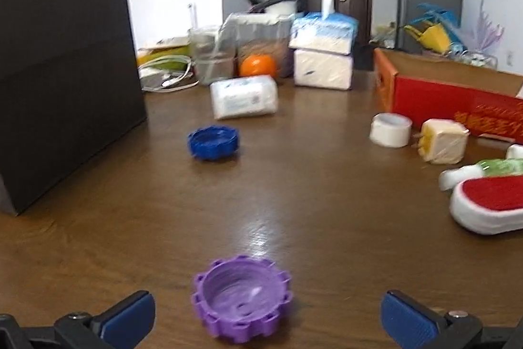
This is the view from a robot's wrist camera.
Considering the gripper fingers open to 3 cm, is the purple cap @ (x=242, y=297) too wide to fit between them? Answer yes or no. Yes.
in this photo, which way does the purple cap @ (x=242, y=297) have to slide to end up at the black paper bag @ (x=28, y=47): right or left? Left.
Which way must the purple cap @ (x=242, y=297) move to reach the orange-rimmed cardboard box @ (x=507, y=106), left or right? Right.
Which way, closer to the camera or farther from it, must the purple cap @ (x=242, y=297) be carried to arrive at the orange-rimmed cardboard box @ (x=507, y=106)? Farther.
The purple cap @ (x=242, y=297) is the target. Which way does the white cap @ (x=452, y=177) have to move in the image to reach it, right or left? Left.
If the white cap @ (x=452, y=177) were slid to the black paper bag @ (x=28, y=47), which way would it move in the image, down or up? Up.
